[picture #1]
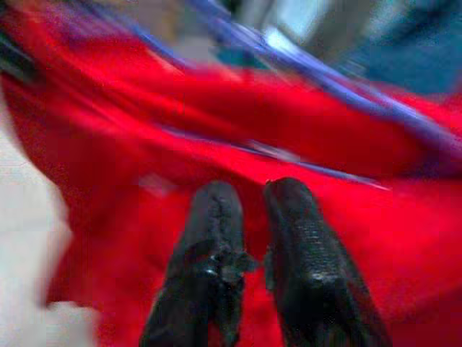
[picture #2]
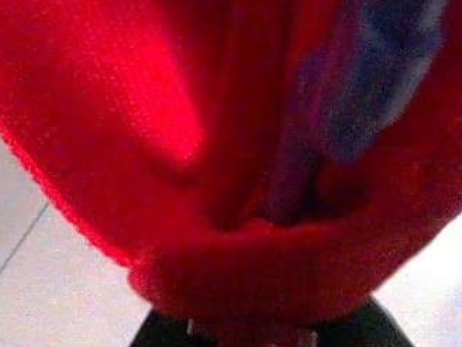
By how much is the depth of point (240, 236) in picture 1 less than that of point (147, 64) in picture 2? 2.3 centimetres
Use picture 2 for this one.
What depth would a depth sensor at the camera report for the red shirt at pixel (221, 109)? 8.8 centimetres
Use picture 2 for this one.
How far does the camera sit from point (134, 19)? 9.2 centimetres
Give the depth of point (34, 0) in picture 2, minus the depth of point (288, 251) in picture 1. 2.1 centimetres
